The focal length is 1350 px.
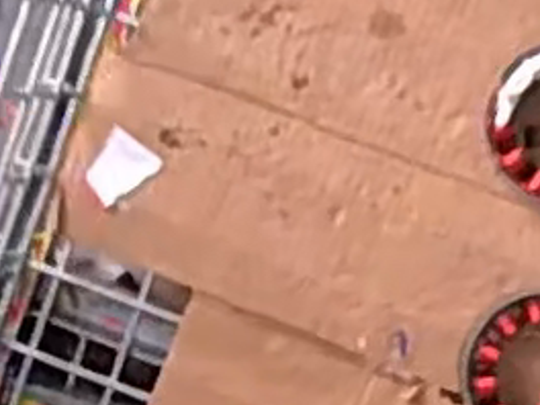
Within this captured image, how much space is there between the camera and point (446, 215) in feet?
2.440

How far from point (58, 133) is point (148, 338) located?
0.418 feet

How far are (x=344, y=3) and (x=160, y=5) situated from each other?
10.3cm

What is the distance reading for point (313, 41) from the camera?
0.741 m

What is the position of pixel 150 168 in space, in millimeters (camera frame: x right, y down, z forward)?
(-67, -19, 755)

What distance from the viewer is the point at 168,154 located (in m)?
0.753

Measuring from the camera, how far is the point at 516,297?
736 mm

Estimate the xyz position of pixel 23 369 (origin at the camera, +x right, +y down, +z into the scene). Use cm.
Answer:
(-14.2, 9.6, 78.8)

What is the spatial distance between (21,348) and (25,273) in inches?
1.69

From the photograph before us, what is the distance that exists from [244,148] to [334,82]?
62mm

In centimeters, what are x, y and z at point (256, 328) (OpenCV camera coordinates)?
(-0.7, 6.9, 74.8)

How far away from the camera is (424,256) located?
746 millimetres

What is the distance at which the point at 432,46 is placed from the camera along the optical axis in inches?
28.89

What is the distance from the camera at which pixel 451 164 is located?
74.1 cm

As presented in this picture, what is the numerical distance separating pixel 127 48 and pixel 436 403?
261 millimetres

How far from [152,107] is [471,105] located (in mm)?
177

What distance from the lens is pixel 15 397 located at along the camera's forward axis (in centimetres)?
78.8

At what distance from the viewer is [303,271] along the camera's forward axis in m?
0.747
